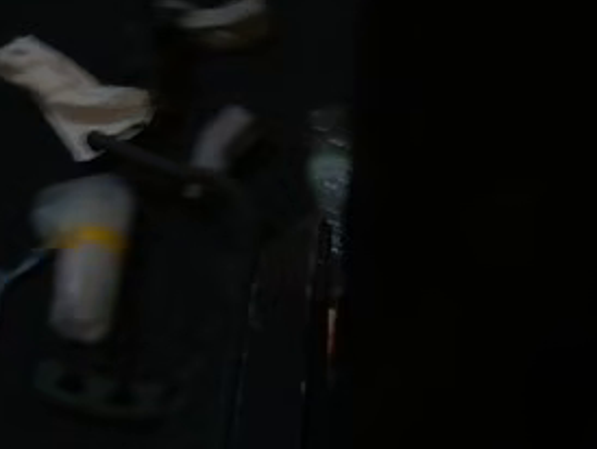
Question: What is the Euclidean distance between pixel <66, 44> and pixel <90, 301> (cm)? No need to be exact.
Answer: Best guess: 35 centimetres.

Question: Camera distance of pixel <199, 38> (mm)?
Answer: That's 959 millimetres.

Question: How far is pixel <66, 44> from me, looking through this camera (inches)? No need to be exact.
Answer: About 40 inches.

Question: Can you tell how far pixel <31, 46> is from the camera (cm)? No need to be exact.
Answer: It's roughly 96 centimetres from the lens.

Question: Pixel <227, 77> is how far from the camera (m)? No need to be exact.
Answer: Maybe 0.95 metres.

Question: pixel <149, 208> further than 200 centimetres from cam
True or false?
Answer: false

